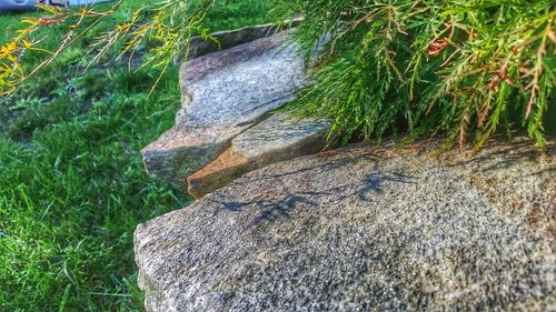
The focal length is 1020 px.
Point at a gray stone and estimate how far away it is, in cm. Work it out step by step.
Pixel: (224, 103)
Edge pixels: (149, 173), (287, 43)
Size in pixels = √((287 - 149)² + (173 - 43)²) = 190 px
Actual size ≈ 37.9 cm
Distance from the camera = focal length · actual size / size in pixels = 1020 · 37.9 / 190 = 203.5 cm
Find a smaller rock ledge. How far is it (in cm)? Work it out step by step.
Pixel: (260, 151)
Edge pixels: (188, 183), (329, 122)
Size in pixels = √((329 - 188)² + (183 - 122)²) = 154 px
Actual size ≈ 26.1 cm
Distance from the camera = focal length · actual size / size in pixels = 1020 · 26.1 / 154 = 172.9 cm
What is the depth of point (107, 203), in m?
2.15
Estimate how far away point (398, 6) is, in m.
1.47
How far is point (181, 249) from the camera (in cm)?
146.5
